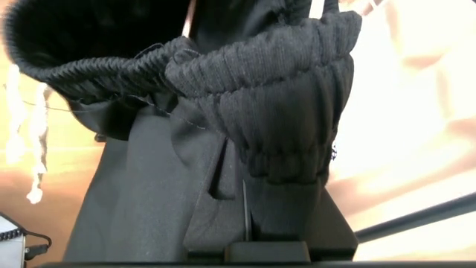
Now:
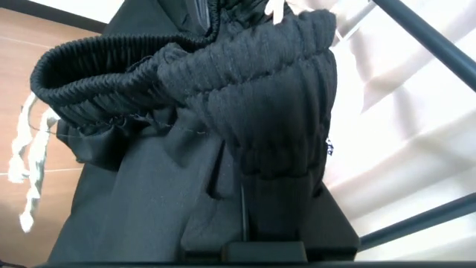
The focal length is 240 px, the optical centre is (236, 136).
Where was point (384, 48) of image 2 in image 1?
[422, 18]
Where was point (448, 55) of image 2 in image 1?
out of view
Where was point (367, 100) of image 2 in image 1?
[399, 76]
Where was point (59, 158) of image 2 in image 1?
[77, 137]
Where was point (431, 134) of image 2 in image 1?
[471, 115]
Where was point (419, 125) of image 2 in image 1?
[458, 105]
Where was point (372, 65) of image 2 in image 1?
[407, 39]
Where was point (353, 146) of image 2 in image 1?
[379, 127]
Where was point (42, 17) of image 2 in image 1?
out of view
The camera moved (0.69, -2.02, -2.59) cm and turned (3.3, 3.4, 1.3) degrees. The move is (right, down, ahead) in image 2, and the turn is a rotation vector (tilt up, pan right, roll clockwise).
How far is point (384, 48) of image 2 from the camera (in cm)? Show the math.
Match in image 1: (422, 18)
Lens distortion: too large to triangulate
Depth by eye ≈ 54.3 cm
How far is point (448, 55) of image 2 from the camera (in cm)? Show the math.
Match in image 1: out of view, so can't triangulate
Depth by eye ≈ 32.3 cm
